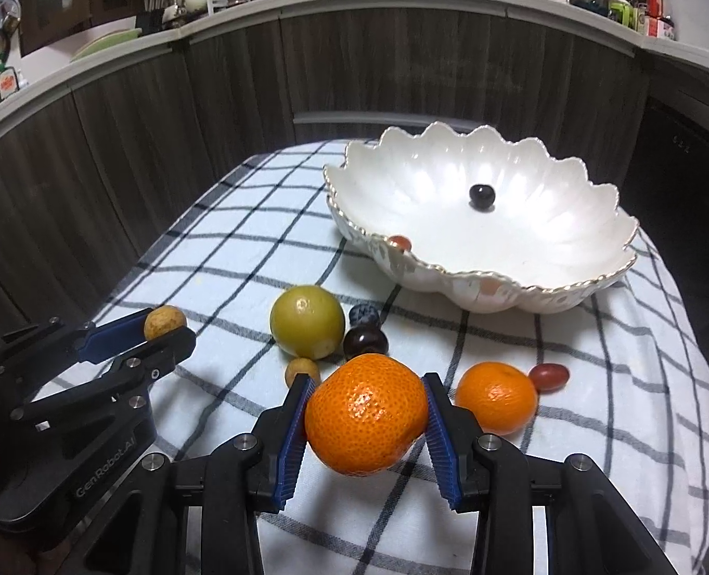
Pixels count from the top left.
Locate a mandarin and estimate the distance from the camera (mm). <365, 414>, 86 millimetres
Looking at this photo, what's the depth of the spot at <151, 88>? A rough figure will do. Approximately 678 millimetres.
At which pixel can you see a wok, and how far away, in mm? This image doesn't seem to have a wok in it.
